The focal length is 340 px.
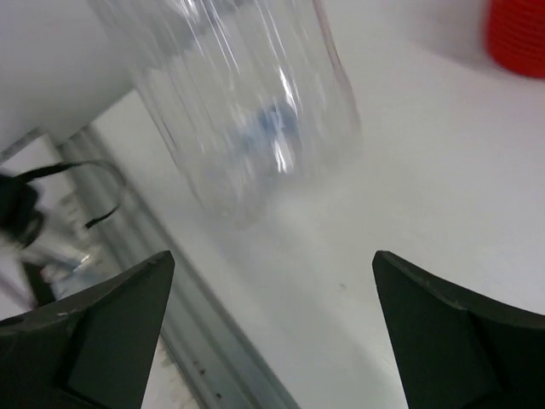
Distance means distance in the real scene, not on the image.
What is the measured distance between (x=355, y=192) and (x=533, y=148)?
213 mm

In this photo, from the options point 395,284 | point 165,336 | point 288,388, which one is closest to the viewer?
point 395,284

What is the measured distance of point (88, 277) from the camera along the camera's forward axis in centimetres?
45.4

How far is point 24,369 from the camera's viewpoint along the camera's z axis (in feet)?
0.207

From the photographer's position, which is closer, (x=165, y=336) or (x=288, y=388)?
(x=288, y=388)

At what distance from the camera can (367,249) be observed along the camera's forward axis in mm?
386

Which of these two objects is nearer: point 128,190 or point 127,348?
point 127,348

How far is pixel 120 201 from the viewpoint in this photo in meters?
0.529

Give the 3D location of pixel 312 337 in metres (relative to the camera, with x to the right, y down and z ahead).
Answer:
(0.038, 0.140, 0.356)

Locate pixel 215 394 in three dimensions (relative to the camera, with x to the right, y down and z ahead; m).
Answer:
(-0.066, 0.201, 0.357)

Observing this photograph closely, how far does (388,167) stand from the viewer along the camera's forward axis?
43.0 cm

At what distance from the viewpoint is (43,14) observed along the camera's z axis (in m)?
0.538

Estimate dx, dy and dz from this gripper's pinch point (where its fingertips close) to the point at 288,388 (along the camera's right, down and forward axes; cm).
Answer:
(1.4, 16.2, 19.1)

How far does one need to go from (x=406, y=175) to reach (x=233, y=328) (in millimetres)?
280

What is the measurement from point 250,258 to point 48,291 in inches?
11.58

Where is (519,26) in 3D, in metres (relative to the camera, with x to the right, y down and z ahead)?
(0.295, -0.219, 0.403)

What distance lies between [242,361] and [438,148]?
350 mm

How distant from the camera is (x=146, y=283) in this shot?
0.120m

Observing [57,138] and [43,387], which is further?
[57,138]

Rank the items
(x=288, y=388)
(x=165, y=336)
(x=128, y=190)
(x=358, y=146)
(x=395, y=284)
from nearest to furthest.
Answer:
(x=395, y=284), (x=288, y=388), (x=165, y=336), (x=358, y=146), (x=128, y=190)

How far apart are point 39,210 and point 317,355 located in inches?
14.36

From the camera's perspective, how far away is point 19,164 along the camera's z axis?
1.939ft

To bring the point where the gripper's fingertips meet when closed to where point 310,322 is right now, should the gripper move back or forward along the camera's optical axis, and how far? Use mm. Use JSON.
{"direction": "forward", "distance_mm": 215}

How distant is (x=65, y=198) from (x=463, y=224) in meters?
0.580

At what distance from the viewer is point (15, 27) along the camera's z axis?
0.527 m

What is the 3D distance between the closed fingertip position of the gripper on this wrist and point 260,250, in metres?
0.275

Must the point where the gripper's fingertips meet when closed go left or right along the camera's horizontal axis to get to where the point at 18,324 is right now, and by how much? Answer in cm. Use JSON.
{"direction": "left", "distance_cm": 5.6}
